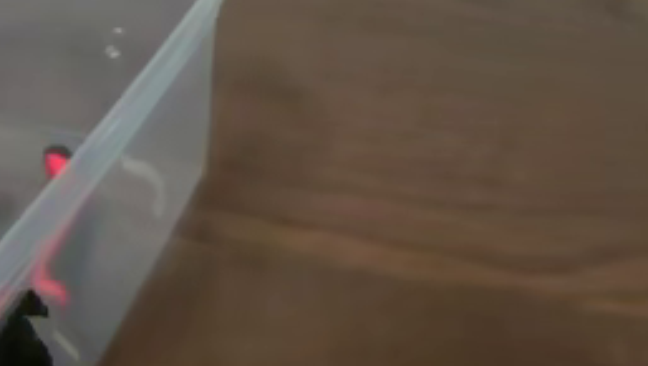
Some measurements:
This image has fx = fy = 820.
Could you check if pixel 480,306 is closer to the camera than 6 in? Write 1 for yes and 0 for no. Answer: 0
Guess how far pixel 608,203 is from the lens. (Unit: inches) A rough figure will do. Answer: 14 in
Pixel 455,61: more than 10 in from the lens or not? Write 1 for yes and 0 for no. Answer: 1
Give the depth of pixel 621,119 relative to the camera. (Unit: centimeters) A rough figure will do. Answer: 42 cm
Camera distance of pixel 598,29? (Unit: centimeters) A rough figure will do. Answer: 49 cm
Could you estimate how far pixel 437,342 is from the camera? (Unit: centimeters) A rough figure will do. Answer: 31 cm
